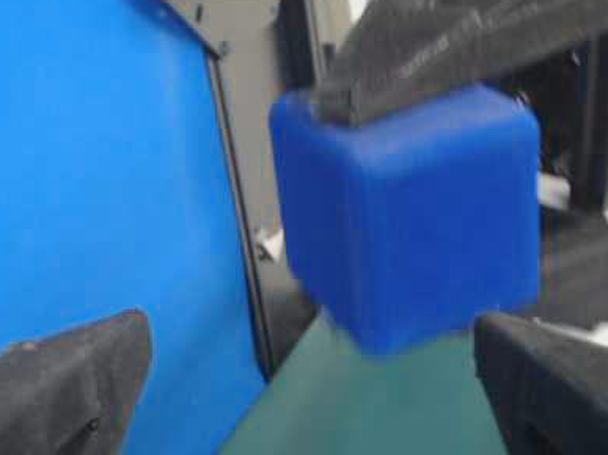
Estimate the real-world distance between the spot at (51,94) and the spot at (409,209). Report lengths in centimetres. The distance is about 38.4 centimetres.
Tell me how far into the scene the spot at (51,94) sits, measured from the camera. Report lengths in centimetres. Roughly 52.9 centimetres.
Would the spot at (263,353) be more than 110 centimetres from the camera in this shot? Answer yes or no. no
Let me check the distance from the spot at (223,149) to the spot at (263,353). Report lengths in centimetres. Close to 16.4 centimetres.
